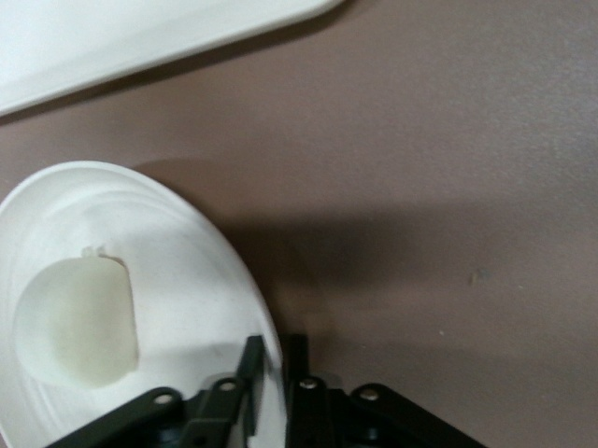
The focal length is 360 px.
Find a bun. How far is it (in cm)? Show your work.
Pixel: (79, 322)
Edge pixels: (67, 259), (81, 389)
Size in the image = √((81 − 67)² + (389 − 259)²) = 131 px
True size ≈ 6.1 cm
Distance from the camera = focal length × true size / size in the image = 360 × 6.1 / 131 = 16.8 cm
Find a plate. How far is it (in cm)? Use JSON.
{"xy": [177, 272], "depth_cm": 17.7}
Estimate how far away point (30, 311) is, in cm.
15.9
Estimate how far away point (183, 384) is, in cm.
18.6
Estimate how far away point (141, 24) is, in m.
0.169
